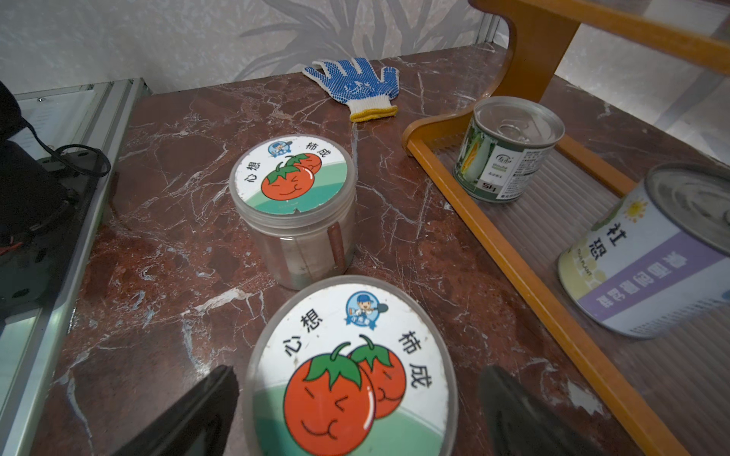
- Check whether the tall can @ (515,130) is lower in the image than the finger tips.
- no
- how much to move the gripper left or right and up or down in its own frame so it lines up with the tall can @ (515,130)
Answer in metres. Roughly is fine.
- right by 0.13m, up by 0.06m
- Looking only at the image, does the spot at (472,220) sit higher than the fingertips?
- yes
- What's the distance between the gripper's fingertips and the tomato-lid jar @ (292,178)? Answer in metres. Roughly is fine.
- 0.12m
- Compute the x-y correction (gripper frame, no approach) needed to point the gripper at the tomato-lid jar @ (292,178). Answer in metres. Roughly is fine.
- left by 0.04m, up by 0.04m
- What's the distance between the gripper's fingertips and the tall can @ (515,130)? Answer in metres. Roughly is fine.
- 0.23m
